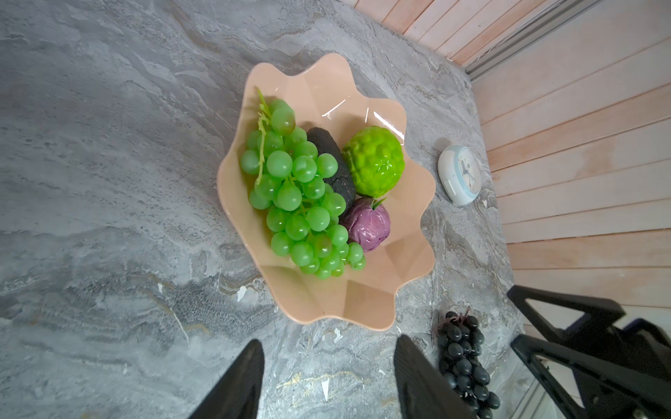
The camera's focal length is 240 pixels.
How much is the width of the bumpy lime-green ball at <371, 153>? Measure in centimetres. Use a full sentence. Measured across, the bumpy lime-green ball at <371, 153> comes to 5.7 cm.
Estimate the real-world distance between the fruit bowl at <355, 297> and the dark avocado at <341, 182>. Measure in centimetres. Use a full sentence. The fruit bowl at <355, 297> and the dark avocado at <341, 182> are 10.6 cm apart.
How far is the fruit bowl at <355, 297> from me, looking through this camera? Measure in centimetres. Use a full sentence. Seen from the camera, the fruit bowl at <355, 297> lies at a depth of 23.0 cm.
